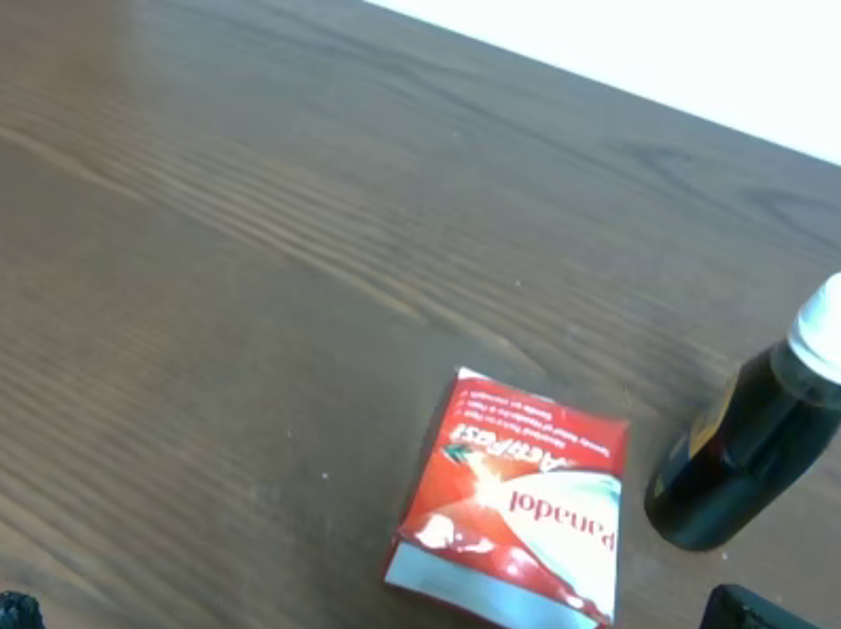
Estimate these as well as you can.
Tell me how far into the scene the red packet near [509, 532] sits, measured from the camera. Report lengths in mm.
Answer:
Approx. 221 mm.
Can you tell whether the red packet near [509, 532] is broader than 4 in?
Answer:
No.
